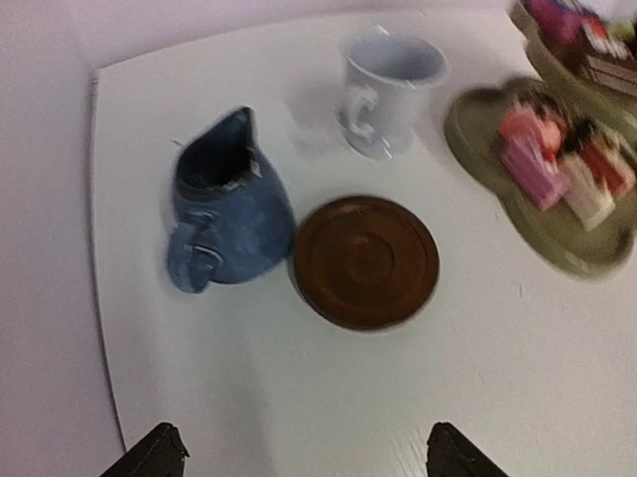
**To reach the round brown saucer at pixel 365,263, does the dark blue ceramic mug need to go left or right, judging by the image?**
Right.

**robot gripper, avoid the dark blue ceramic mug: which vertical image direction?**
Down.

